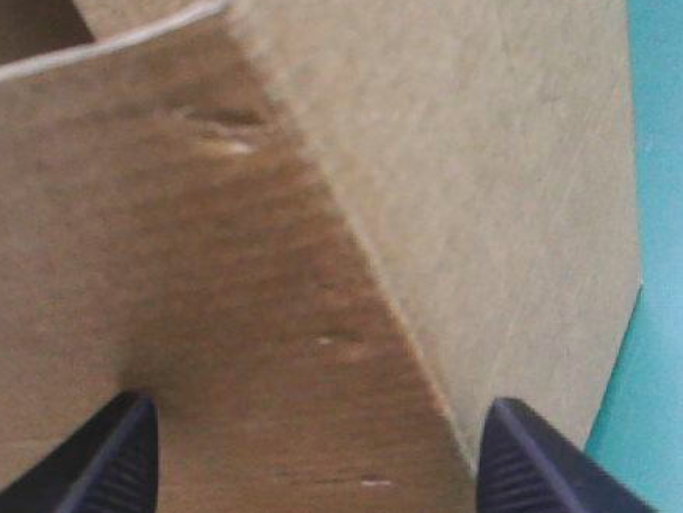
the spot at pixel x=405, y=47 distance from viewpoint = 9.4 cm
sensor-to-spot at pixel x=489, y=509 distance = 11.6 cm
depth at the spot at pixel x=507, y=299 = 13.5 cm
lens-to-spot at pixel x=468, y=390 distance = 12.5 cm
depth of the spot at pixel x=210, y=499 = 15.4 cm
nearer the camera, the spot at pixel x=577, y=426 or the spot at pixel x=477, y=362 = the spot at pixel x=477, y=362
